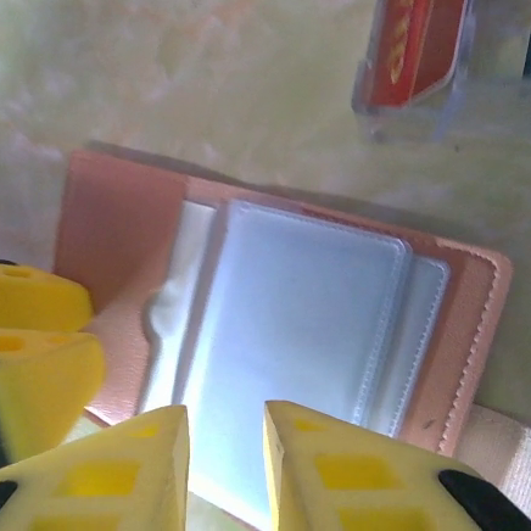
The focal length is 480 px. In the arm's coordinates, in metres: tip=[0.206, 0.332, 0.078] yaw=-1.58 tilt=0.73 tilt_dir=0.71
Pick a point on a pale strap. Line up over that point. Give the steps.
Pale strap: at (520, 460)
Spot straight below the gripper: (322, 374)
Offset right in the image ≈ 0.049 m
Offset up in the image ≈ -0.021 m
Image right, in the arm's axes = (cos(yaw), sin(yaw)) = (cos(-1.58), sin(-1.58)) = (-0.009, -1.000)
Image up, in the arm's axes = (-sin(yaw), cos(yaw)) = (1.000, -0.009)
Move = offset right * image right + offset up * image up = 0.049 * (-0.009, -1.000) + (-0.021) * (1.000, -0.009) = (-0.021, -0.049) m
New position = tip + move = (0.206, 0.332) + (-0.021, -0.049) = (0.185, 0.283) m
Length of the move = sqrt((-0.021)^2 + (-0.049)^2) = 0.053 m
Lined up before the move (within 0.02 m)? 0.053 >= 0.02, so no
